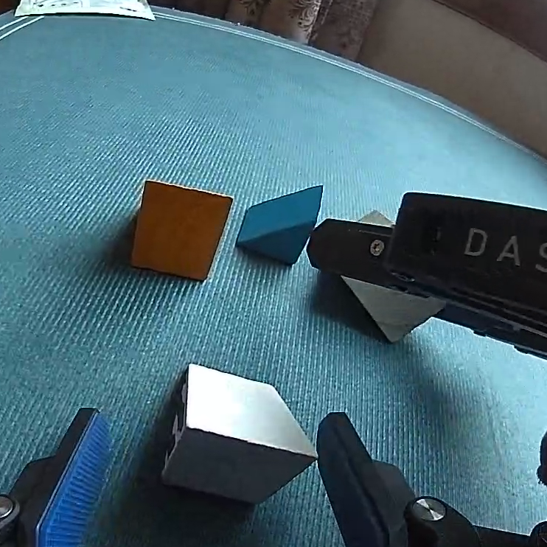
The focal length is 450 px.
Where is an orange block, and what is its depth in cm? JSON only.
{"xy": [181, 222], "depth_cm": 15.3}
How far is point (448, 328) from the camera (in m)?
0.189
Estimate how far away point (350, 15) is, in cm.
60.6
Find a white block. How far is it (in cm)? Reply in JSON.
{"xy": [239, 444], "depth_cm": 10.1}
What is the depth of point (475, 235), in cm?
7.6
